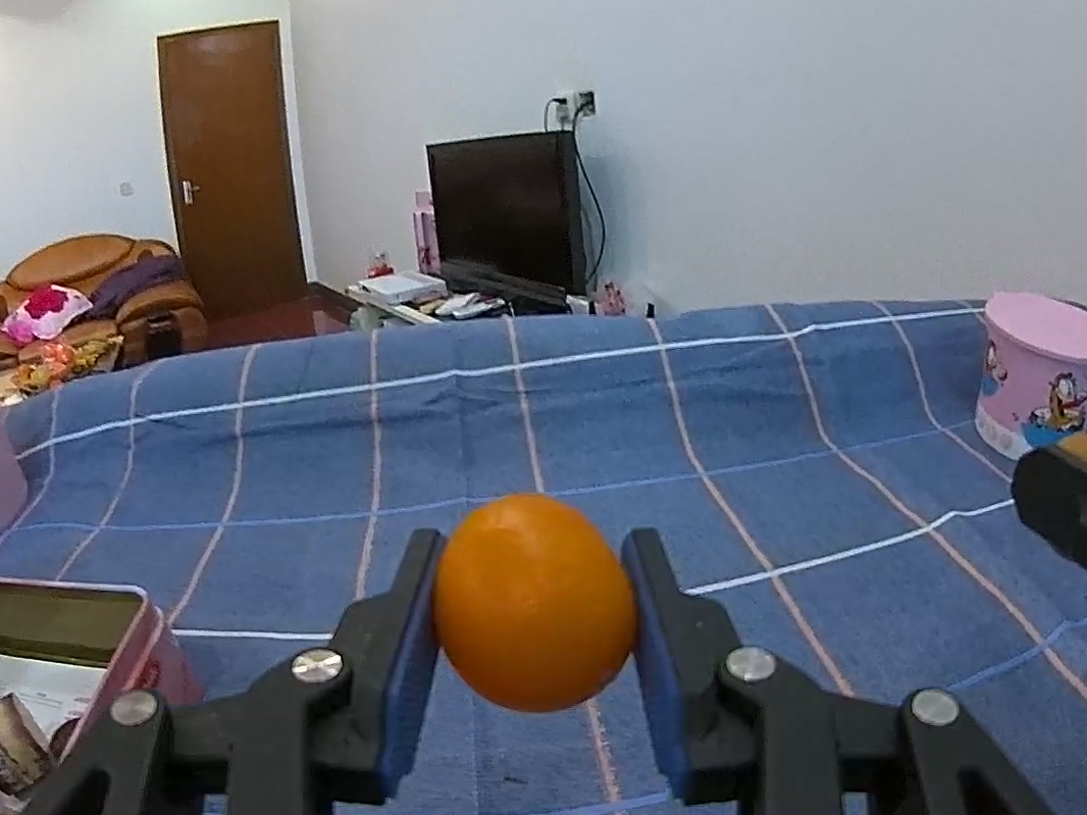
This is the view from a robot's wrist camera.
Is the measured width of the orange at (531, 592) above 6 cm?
No
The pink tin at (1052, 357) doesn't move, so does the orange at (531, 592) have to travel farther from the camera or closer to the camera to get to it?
farther
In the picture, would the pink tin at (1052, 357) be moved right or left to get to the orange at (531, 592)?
left
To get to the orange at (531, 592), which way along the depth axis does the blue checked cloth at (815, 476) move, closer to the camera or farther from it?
closer
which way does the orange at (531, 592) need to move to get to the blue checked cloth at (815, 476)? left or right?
right
